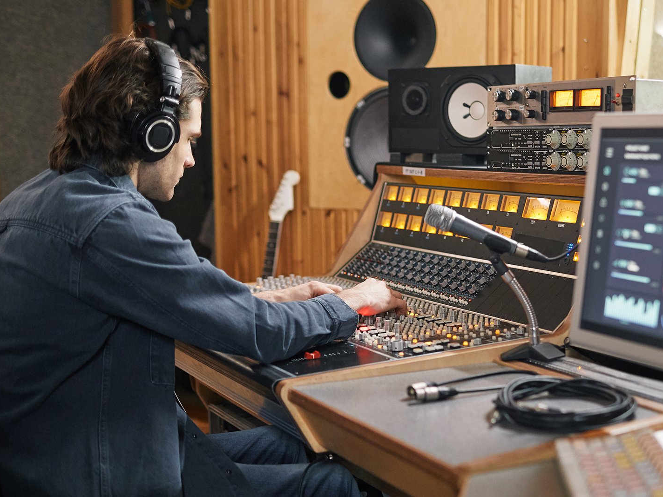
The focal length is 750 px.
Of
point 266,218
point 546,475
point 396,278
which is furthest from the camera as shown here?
point 266,218

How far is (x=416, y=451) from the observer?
93cm

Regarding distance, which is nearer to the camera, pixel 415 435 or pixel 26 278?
pixel 415 435

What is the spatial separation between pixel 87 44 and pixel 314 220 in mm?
1534

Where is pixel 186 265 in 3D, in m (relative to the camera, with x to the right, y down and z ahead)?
(-0.23, 0.03, 1.21)

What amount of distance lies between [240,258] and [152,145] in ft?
7.39

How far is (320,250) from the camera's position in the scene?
3299mm

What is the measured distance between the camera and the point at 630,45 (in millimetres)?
2471

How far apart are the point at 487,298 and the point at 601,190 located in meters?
0.52

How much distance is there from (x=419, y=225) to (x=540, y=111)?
1.47ft

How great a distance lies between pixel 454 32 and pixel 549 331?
161 centimetres

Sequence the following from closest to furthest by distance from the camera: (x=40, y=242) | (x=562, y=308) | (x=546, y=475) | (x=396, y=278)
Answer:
(x=546, y=475) → (x=40, y=242) → (x=562, y=308) → (x=396, y=278)

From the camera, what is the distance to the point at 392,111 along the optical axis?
2.27m

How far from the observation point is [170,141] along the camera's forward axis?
4.50 ft

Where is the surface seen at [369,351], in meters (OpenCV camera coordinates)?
(0.07, 0.19, 1.37)

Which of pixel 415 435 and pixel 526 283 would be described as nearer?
pixel 415 435

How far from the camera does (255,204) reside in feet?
11.4

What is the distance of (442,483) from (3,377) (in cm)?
73

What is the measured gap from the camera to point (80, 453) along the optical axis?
1.21 m

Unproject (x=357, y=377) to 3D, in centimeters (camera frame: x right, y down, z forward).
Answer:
(4, 21, 125)

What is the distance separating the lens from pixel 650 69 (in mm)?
2493

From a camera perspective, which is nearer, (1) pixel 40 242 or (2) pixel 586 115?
(1) pixel 40 242

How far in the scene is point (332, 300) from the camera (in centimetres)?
144
